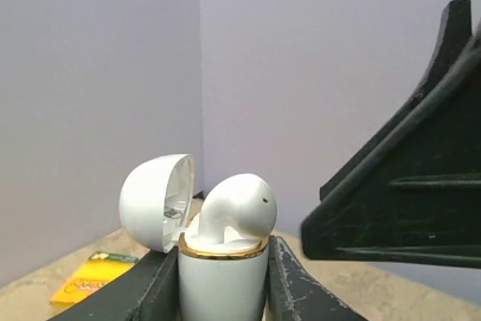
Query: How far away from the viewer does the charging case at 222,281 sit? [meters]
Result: ~0.104 m
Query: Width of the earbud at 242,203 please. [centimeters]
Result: ~1.3 cm
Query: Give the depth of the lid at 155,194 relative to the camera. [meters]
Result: ~0.106 m
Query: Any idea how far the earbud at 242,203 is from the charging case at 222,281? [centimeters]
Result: ~1.8 cm
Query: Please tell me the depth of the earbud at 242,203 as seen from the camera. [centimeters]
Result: ~10.5 cm
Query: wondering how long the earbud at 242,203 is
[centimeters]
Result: ~1.8 cm
